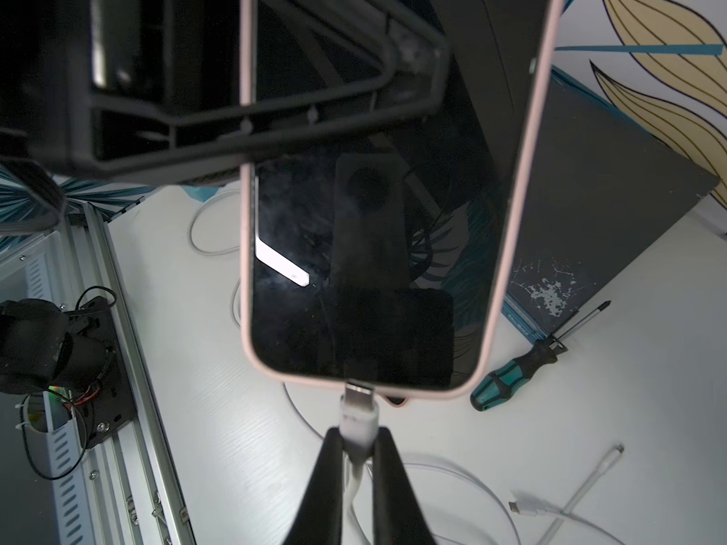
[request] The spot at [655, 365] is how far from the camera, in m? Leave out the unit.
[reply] 0.349
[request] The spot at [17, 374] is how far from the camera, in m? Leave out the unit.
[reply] 0.318
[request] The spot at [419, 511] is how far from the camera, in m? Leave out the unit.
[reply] 0.065
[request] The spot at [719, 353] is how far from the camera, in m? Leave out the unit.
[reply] 0.347
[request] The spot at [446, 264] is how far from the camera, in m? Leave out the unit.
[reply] 0.084
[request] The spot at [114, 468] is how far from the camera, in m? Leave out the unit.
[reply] 0.381
